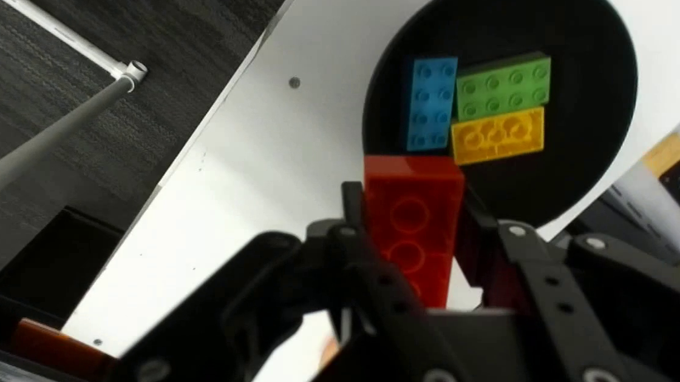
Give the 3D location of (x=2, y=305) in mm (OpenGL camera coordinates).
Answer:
(-695, -237, -893)

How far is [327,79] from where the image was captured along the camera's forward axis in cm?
32.3

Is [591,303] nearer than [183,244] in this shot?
Yes

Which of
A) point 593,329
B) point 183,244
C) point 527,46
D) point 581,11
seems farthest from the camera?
point 183,244

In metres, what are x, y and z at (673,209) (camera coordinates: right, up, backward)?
(0.686, -0.038, -0.946)

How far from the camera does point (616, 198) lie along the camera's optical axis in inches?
36.60

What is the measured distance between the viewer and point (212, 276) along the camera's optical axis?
104 millimetres

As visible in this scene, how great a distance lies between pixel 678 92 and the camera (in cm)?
35.2

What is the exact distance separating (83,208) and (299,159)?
113.3 cm

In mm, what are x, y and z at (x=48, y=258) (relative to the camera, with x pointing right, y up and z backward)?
(-697, -162, -1043)

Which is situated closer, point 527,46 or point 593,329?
point 593,329

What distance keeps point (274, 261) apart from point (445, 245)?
70 millimetres

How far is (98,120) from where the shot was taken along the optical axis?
113.3cm

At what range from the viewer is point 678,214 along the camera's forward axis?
95.1cm

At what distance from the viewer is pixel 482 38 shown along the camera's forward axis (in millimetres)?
312

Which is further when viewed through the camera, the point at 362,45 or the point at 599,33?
the point at 362,45

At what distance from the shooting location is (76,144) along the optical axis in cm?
115.5

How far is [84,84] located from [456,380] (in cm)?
124.9

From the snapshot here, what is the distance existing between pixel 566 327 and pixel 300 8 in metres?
0.273

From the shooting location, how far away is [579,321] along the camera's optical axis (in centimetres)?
8.6

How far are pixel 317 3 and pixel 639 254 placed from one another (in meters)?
0.250

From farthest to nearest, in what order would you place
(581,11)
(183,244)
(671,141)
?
1. (671,141)
2. (183,244)
3. (581,11)

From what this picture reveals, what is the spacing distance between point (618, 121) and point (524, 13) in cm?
9.2
